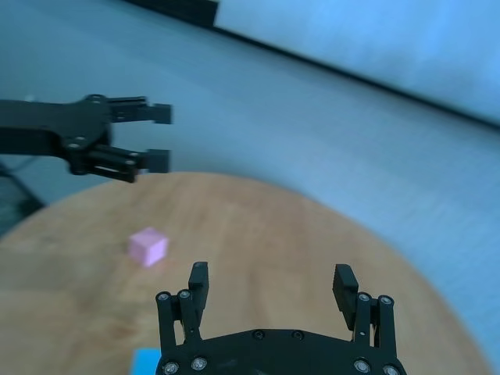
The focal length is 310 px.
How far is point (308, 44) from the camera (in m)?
0.53
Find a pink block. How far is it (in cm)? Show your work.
Pixel: (148, 244)
Endpoints: (131, 257), (163, 235)
Span in pixels = √((163 − 131)² + (257 − 235)²) = 39 px
Physical span ≈ 4.6 cm
Depth = focal length × physical span ÷ span in pixels = 310 × 4.6 ÷ 39 = 36.6 cm
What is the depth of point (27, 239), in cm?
35.5
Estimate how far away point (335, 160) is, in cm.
58.8
